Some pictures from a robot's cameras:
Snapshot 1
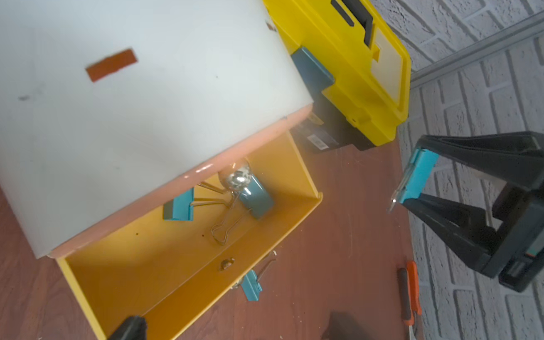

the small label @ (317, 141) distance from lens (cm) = 53
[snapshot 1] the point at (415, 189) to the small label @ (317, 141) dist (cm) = 26
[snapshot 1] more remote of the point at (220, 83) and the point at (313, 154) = point at (313, 154)
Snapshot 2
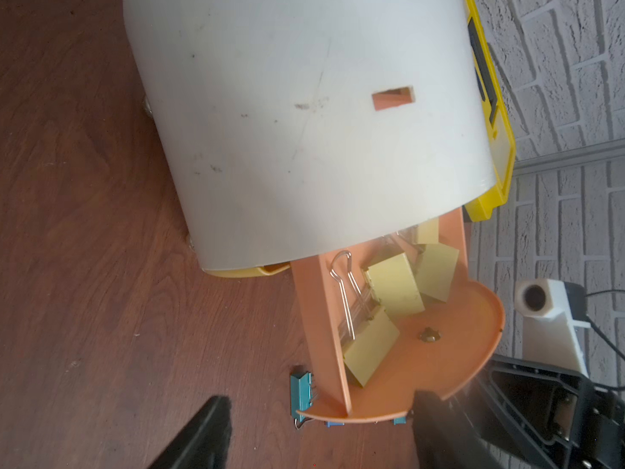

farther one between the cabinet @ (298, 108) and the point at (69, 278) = point at (69, 278)
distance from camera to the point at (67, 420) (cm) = 24
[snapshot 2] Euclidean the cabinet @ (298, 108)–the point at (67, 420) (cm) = 29
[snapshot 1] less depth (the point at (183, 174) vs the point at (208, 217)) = point at (183, 174)
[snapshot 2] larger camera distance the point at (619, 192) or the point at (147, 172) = point at (619, 192)
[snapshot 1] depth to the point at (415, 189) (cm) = 28
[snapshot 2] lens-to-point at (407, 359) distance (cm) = 20
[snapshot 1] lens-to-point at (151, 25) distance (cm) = 13
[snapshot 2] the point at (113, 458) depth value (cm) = 25
